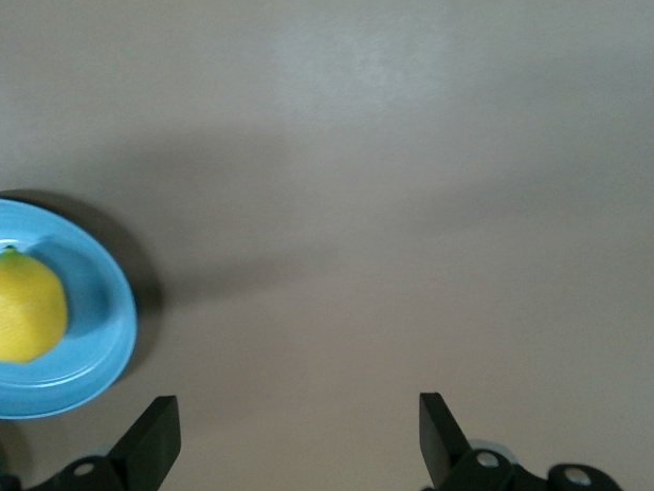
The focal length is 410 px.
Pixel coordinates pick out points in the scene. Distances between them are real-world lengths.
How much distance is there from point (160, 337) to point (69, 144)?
0.18m

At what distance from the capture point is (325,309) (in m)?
0.40

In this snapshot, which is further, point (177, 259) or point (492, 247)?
point (492, 247)

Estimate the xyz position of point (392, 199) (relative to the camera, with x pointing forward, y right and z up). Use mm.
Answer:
(376, 60, 42)

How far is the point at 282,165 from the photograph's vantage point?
353 mm

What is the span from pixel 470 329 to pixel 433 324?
0.04m

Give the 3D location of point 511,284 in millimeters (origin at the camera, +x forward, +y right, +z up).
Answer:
(423, 192, -40)

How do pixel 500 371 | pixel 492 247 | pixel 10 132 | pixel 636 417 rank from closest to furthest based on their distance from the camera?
pixel 10 132
pixel 492 247
pixel 500 371
pixel 636 417

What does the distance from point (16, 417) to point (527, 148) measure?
0.52 meters

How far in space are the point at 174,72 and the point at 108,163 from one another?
9.0 centimetres

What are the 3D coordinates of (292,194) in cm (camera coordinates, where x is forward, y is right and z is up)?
(36.1, -3.0, 4.5)

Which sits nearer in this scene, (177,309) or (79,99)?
(79,99)

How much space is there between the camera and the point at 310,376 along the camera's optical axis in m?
0.42

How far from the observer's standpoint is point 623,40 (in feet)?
1.20

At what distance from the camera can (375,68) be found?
340mm

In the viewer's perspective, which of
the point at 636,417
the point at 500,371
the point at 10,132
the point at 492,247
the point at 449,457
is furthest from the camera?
the point at 636,417

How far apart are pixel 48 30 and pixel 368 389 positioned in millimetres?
421

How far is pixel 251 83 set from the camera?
0.33 metres

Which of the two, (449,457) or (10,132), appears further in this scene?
(10,132)

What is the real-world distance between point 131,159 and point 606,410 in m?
0.60

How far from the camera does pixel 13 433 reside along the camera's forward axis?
390 mm

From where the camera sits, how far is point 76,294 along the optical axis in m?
0.35

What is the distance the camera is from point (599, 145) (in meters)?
0.39
